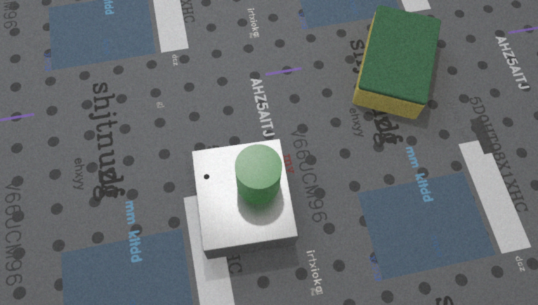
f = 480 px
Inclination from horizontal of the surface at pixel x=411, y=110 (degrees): 90 degrees
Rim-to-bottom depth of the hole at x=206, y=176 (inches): 0.3 in
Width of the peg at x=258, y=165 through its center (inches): 1.5 in
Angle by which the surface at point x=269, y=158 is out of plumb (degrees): 90 degrees
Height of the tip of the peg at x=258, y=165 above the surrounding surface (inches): 1.6 in
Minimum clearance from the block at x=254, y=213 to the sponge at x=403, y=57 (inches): 3.8 in
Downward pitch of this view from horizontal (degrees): 67 degrees
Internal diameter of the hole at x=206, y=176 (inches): 0.2 in
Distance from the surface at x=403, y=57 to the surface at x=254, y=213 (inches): 8.6 in
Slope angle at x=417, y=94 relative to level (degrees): 0 degrees
